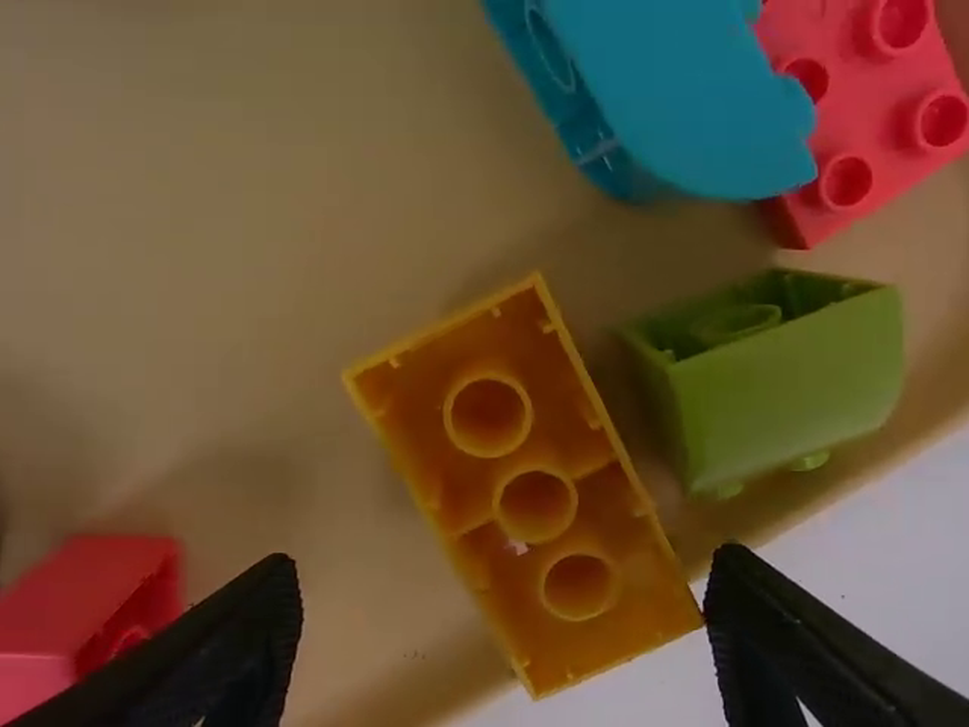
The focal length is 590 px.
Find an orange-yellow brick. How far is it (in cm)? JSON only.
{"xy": [486, 409], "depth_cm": 9.3}
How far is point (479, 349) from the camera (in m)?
0.092
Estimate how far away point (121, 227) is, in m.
0.102
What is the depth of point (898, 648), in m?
0.129
